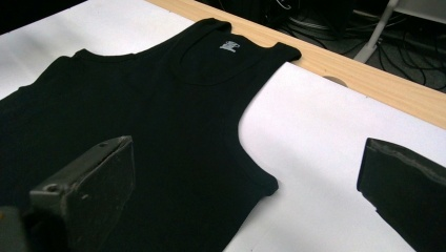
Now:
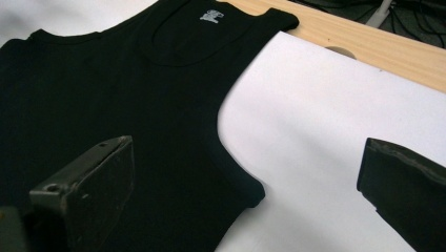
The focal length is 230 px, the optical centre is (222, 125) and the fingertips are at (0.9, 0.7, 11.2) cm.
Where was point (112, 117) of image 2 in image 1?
[149, 123]
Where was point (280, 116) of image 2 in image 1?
[288, 128]
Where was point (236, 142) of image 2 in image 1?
[253, 146]
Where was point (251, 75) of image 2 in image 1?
[264, 95]
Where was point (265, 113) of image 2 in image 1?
[276, 126]
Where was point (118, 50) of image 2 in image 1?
[152, 70]
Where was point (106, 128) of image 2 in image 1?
[145, 132]
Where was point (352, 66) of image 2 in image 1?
[345, 92]
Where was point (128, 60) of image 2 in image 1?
[161, 78]
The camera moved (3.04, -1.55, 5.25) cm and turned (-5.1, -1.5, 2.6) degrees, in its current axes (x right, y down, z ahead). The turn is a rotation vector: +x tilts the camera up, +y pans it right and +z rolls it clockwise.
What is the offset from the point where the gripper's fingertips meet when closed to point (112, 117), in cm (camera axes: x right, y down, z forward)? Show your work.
Same point in image 1: (149, 123)
Lens distortion: small
Without the rotation = (149, 123) rotated by (5.1, 1.5, -2.6) degrees = (155, 106)
Shift in x = 155 - 112 = 43 px
Pixels from centre = 155 - 222 = -67 px
Depth = (focal length · move right - pixels from centre · move ahead) / shift = (230 · 3.04 - (-67) · 5.25) / 43 = (699.2 - (-351.75)) / 43 = 1050.95 / 43 = 24.4 cm
Right of the camera = (x - centre x) · depth / focal length = (112 - 222) · 24.4 / 230 = -11.7 cm
Down from the camera = (y - centre y) · depth / focal length = (117 - 125) · 24.4 / 230 = -0.8 cm
From the fingertips = (right, down, depth) - fingertips = (-11.7, -0.8, 24.4) - (0.9, 0.7, 11.2) = (-12.6, -1.5, 13.2) cm
Between the fingers? no
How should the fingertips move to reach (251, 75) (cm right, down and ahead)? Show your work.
Same point in image 1: (264, 95)
Lens distortion: small
Without the rotation = (264, 95) rotated by (5.1, 1.5, -2.6) degrees = (269, 72)
Shift in x = 269 - 251 = 18 px
Pixels from centre = 269 - 222 = 47 px
Depth = (focal length · move right - pixels from centre · move ahead) / shift = (230 · 3.04 - 47 · 5.25) / 18 = (699.2 - 246.75) / 18 = 452.45 / 18 = 25.1 cm
Right of the camera = (x - centre x) · depth / focal length = (251 - 222) · 25.1 / 230 = 3.2 cm
Down from the camera = (y - centre y) · depth / focal length = (75 - 125) · 25.1 / 230 = -5.5 cm
From the fingertips = (right, down, depth) - fingertips = (3.2, -5.5, 25.1) - (0.9, 0.7, 11.2) = (2.3, -6.2, 13.9) cm
Between the fingers? no
